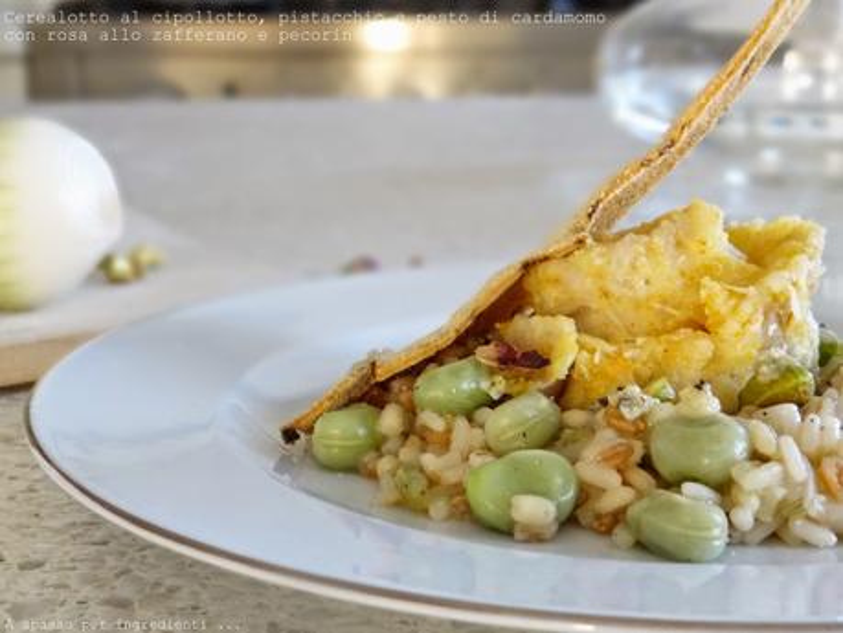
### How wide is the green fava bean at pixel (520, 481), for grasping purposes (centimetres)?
1.3 centimeters.

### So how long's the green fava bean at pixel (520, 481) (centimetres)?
1.8 centimeters.

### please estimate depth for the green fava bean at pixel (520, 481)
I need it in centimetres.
36.6 centimeters.

